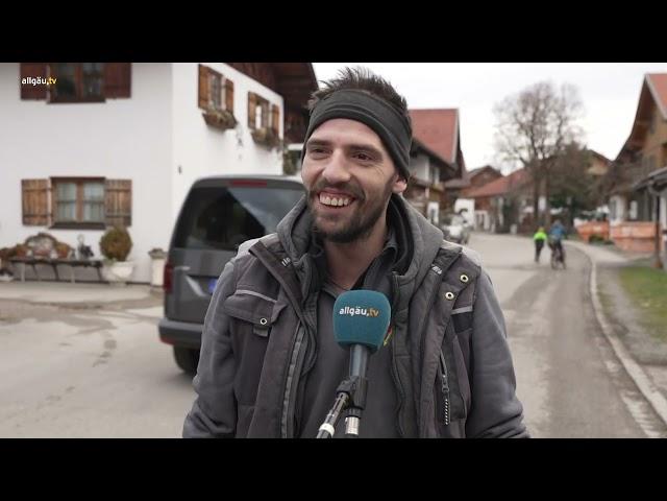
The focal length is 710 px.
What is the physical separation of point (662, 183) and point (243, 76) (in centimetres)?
1247

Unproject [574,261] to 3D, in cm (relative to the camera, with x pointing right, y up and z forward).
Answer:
(915, -42, 2677)

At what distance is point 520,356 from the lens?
8.55 metres

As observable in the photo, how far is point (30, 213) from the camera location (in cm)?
1485

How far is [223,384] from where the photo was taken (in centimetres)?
204

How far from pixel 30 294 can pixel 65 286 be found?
1.94 metres

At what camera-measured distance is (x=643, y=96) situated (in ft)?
114

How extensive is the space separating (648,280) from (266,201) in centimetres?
1255

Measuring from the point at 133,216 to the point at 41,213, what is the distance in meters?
1.90

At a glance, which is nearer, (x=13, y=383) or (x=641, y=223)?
(x=13, y=383)

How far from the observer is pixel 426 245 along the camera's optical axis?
2.05 metres

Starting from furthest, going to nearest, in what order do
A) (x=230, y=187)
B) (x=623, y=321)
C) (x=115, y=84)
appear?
1. (x=115, y=84)
2. (x=623, y=321)
3. (x=230, y=187)

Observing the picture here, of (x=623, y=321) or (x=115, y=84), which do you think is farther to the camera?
(x=115, y=84)

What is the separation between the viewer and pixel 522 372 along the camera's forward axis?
7648mm

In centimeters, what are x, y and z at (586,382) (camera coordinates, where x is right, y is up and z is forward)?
(257, -134, 718)

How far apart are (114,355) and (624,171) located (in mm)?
38288

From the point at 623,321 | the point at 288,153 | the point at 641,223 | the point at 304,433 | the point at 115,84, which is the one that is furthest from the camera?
the point at 641,223

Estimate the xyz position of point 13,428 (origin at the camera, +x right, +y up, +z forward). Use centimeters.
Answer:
(-241, -134, 531)

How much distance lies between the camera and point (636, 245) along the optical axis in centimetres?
2889

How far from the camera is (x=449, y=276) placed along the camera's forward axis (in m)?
1.99

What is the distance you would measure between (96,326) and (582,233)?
138 feet

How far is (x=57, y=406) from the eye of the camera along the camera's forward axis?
19.7ft

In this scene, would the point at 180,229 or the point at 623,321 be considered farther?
the point at 623,321
